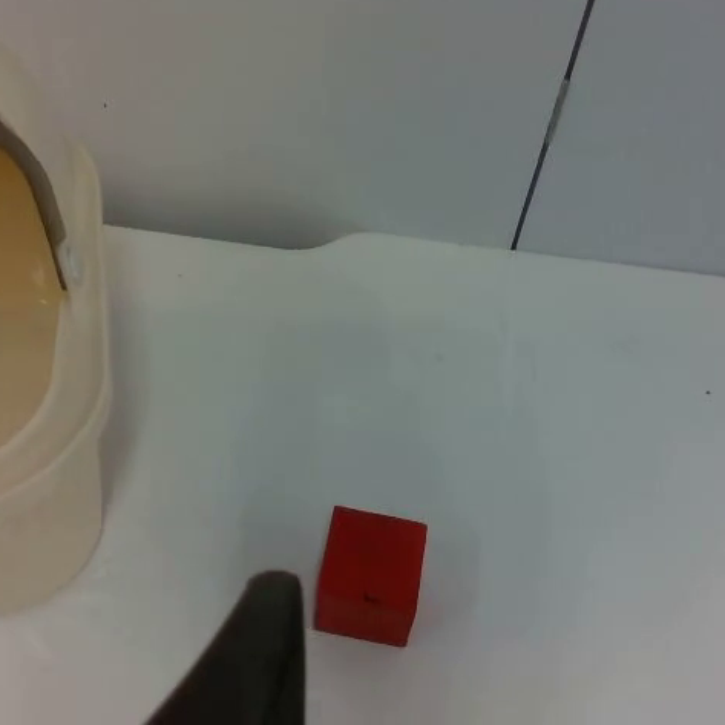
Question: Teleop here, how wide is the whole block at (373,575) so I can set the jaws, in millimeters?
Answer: 49 mm.

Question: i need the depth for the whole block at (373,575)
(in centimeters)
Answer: 46.4 cm.

